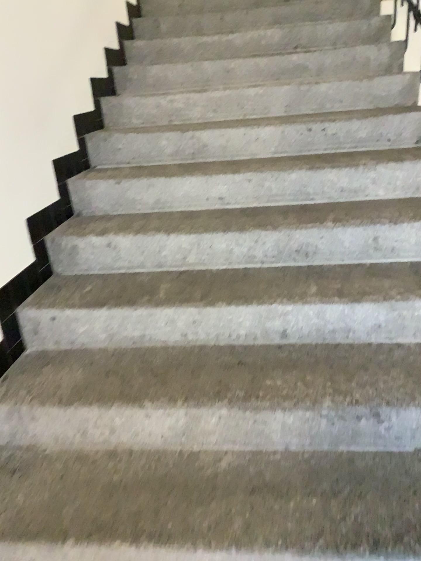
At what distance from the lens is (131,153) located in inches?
87.1

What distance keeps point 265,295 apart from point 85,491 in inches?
30.0

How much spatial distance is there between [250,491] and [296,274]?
0.72 meters

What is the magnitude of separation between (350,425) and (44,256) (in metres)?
1.21

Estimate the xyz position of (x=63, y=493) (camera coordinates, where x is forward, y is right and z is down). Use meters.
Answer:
(1.18, -0.37, 0.55)

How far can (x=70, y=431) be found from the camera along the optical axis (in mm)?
1357

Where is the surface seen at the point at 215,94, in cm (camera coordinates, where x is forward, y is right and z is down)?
(244, 3, -94)

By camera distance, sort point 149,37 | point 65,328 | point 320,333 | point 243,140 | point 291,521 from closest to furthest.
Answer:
point 291,521 → point 320,333 → point 65,328 → point 243,140 → point 149,37

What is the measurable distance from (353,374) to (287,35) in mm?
2318

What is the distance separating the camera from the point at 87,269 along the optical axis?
5.85 ft

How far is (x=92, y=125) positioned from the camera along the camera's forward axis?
2248 mm

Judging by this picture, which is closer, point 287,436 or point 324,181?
point 287,436

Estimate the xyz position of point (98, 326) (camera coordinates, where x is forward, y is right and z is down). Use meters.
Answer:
(1.55, -0.37, 0.17)

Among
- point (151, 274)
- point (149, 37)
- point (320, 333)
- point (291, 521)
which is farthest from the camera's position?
point (149, 37)

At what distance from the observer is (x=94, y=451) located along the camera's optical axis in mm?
1306

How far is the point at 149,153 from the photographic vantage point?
220cm

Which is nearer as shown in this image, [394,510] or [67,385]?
[394,510]

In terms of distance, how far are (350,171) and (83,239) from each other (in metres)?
1.10

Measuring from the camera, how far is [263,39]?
283cm

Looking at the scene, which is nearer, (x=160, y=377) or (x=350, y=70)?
(x=160, y=377)

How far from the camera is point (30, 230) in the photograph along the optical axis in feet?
5.41

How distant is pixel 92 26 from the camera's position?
2.35m

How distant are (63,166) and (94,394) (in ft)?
3.46
